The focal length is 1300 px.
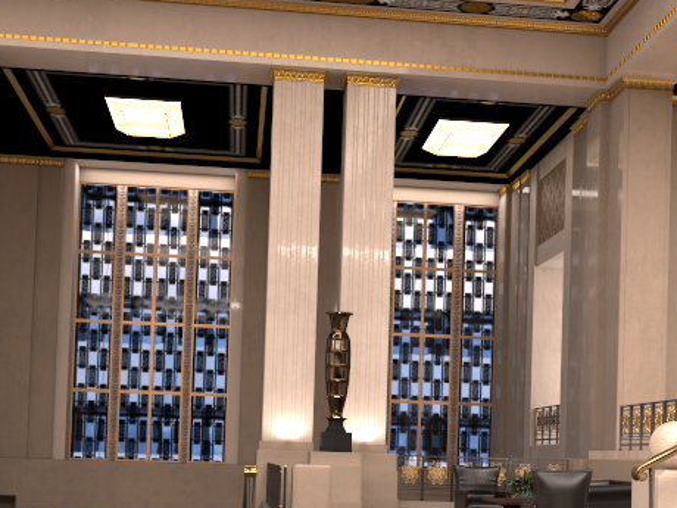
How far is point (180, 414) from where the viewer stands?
2525 cm

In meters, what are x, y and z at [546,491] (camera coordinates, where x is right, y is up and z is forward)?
(2.18, -2.47, 13.31)

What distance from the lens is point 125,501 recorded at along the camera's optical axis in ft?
78.5

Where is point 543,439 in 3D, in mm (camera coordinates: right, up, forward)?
(3609, -3248, 22465)

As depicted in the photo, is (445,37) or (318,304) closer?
(445,37)

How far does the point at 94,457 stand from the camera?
25000 mm

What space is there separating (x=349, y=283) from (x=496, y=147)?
20.2 feet

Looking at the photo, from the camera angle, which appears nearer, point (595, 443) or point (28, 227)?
point (595, 443)

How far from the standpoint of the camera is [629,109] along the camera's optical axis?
60.5ft

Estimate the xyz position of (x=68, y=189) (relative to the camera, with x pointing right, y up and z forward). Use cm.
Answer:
(-508, 118, 2517)

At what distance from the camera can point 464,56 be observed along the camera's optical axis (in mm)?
18929

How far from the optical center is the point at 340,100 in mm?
20352

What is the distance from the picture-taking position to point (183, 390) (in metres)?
25.3

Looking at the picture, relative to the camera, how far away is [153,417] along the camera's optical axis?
25.2m

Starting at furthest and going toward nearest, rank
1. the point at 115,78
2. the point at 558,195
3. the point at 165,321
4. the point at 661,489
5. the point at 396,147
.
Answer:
the point at 165,321 → the point at 396,147 → the point at 558,195 → the point at 115,78 → the point at 661,489

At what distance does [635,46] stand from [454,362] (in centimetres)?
966

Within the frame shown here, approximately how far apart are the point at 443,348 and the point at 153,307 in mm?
5752

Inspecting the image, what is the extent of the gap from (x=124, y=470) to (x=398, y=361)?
575 cm

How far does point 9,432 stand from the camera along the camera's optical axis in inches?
957

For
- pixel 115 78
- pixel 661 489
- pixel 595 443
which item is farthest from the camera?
pixel 115 78

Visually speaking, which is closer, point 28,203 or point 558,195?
point 558,195

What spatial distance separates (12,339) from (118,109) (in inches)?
222

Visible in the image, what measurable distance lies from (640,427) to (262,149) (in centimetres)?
994
